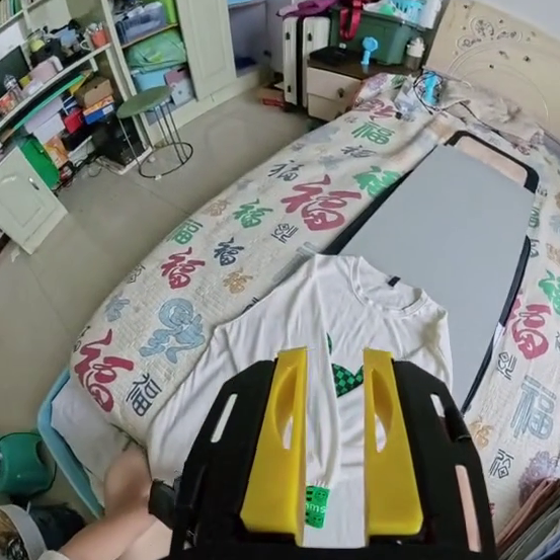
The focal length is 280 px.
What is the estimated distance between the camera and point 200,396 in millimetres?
682

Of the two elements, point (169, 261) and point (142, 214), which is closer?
point (169, 261)

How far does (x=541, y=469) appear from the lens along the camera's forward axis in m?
0.442

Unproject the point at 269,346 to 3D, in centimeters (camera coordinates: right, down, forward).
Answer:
(-2.8, 17.0, 72.4)

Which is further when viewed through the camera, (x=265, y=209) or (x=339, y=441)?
(x=265, y=209)

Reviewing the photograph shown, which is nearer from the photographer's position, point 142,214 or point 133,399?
point 133,399

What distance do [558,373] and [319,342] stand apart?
31.51 inches

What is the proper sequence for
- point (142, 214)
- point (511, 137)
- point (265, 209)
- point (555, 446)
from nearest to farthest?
1. point (555, 446)
2. point (265, 209)
3. point (511, 137)
4. point (142, 214)

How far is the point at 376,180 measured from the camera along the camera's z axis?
3.494ft

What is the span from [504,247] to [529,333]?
1.114 ft

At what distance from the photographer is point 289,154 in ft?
3.987

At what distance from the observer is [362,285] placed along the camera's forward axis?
79.2 centimetres

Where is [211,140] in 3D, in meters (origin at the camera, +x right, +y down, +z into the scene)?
(-0.601, -1.194, 2.326)

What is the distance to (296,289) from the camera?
80.4 cm

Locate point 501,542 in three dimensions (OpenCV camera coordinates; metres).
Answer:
(0.547, 0.629, 0.347)

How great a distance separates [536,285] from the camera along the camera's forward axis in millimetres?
759

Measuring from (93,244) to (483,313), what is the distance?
2266 millimetres

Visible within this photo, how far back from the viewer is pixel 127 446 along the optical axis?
663mm

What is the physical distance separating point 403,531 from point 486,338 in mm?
846

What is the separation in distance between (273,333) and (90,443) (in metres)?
0.756

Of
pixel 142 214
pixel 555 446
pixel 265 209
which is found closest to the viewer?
pixel 555 446

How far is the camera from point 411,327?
70.4 centimetres

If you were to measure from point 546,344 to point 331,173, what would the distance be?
1.003 meters
